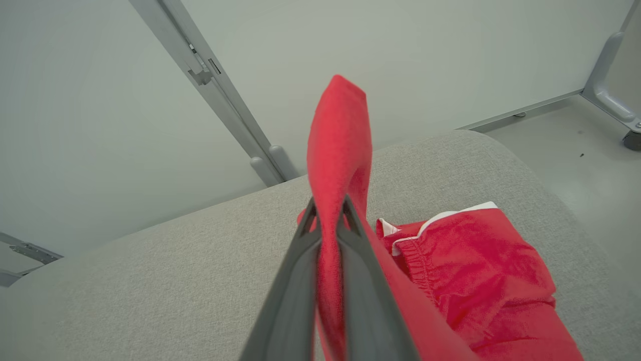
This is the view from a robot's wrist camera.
Prompt: What's the depth to the surface at <228, 118>? Answer in a sentence.
Response: It's about 23.0in away.

Prompt: What's the depth to the surface at <228, 270>? Answer in a sentence.
Response: It's about 12.4in away.

Prompt: What's the depth to the surface at <585, 62>? Answer in a sentence.
Response: It's about 23.0in away.

